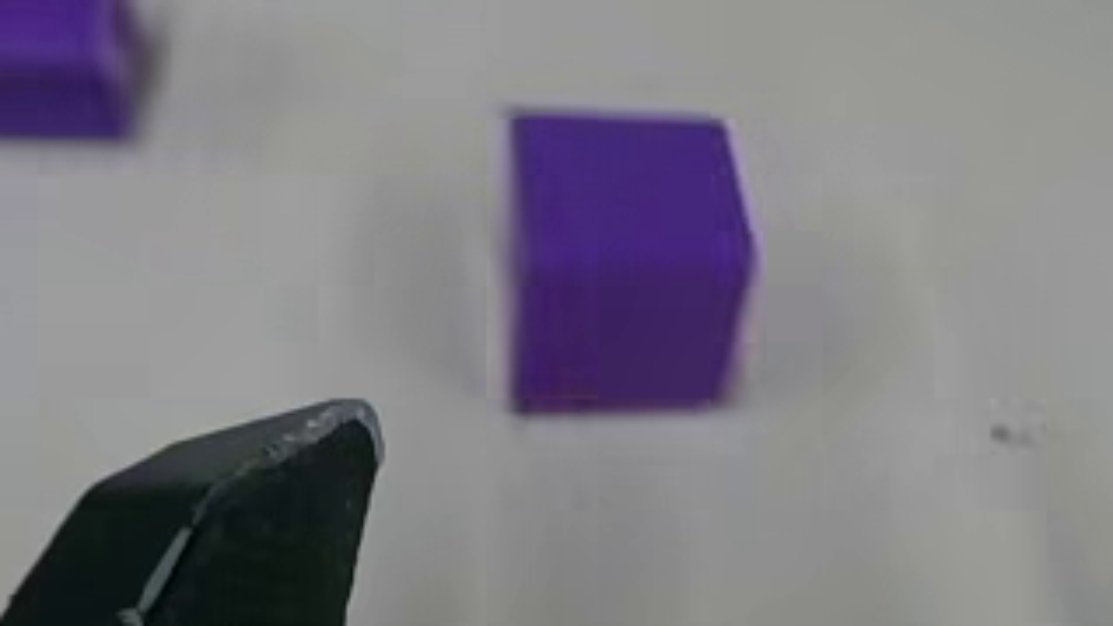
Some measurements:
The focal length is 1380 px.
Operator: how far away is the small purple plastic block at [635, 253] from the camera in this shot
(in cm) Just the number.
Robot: 15.8
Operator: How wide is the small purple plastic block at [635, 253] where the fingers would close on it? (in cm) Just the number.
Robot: 2.8
